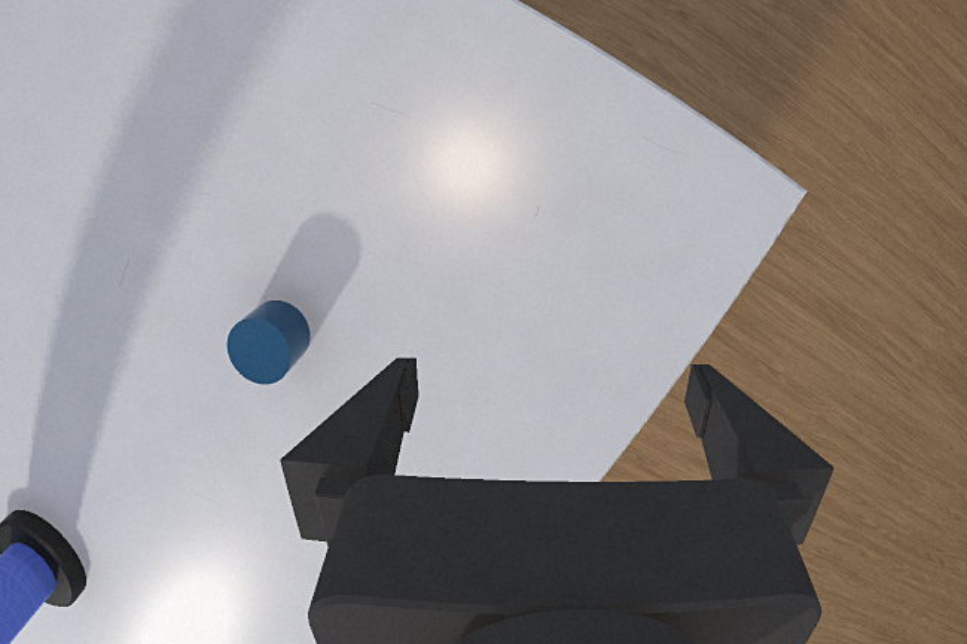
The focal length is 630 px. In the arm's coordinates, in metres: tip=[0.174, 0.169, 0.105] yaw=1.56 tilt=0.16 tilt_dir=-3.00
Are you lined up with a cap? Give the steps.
Cap: pixel (268, 342)
Where the gripper would land: (549, 262)
Offset right in the image ≈ -0.136 m
Offset up in the image ≈ -0.037 m
Image right, in the arm's axes = (cos(yaw), sin(yaw)) = (cos(1.56), sin(1.56)) = (0.011, 1.000)
Image up, in the arm's axes = (-sin(yaw), cos(yaw)) = (-1.000, 0.011)
Move = offset right * image right + offset up * image up = -0.136 * (0.011, 1.000) + (-0.037) * (-1.000, 0.011) = (0.036, -0.136) m
New position = tip + move = (0.174, 0.169) + (0.036, -0.136) = (0.210, 0.033) m
Distance to move = sqrt(0.036^2 + (-0.136)^2) = 0.141 m
Lined up (within 0.02 m)? 0.141 >= 0.02, so no
